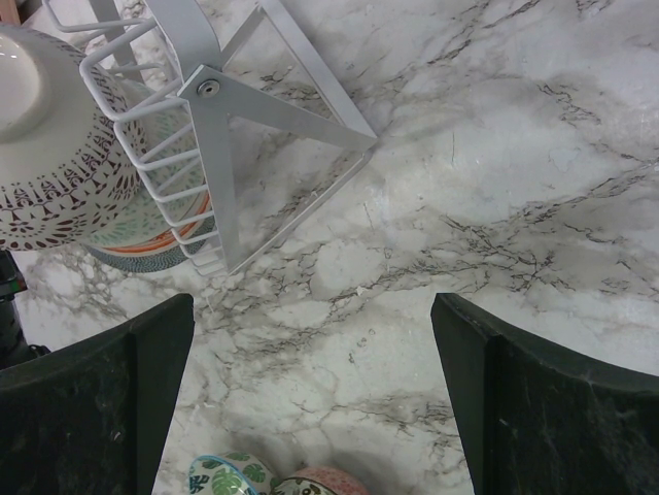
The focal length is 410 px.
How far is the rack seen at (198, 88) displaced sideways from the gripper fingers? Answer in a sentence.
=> Measured left/right from the fingertips, the rack seen at (198, 88) sits 4 centimetres to the left.
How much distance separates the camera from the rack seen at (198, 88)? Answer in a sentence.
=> The camera sees the rack seen at (198, 88) at a depth of 13 centimetres.
